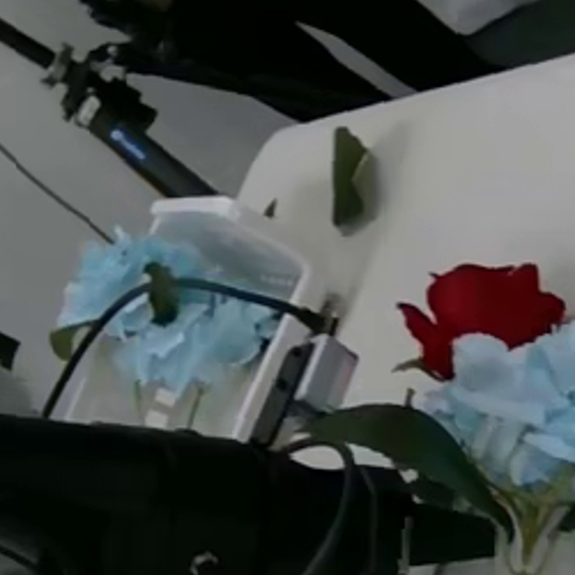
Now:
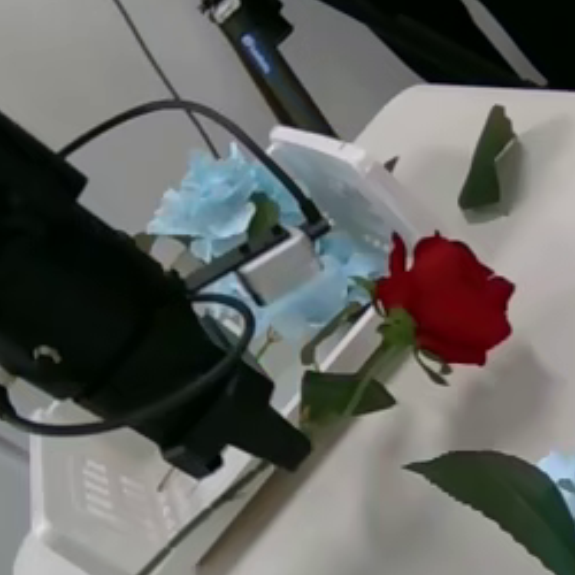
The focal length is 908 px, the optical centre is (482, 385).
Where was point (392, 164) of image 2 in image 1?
[272, 208]
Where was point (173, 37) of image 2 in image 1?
[53, 152]
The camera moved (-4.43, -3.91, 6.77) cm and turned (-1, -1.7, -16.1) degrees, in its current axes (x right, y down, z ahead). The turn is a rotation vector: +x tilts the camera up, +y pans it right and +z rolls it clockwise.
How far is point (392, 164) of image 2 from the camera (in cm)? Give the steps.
Same point in image 1: (272, 208)
Lens distortion: small
With the camera's turn undone = (272, 208) rotated by (1, 1.7, 16.1) degrees = (358, 145)
Shift in x = 358 - 392 = -34 px
Pixels from centre = 358 - 482 = -124 px
Depth = (focal length * move right - pixels from centre * move ahead) / shift = (908 * (-4.43) - (-124) * 6.77) / (-34) = (-4022.44 - (-839.48)) / (-34) = -3182.96 / (-34) = 93.6 cm
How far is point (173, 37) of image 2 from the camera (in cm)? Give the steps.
Same point in image 1: (53, 152)
Lens distortion: small
With the camera's turn undone = (53, 152) rotated by (1, 1.7, 16.1) degrees = (165, 33)
Shift in x = 165 - 173 = -8 px, too small to triangulate
Depth by eye: about 208.0 cm
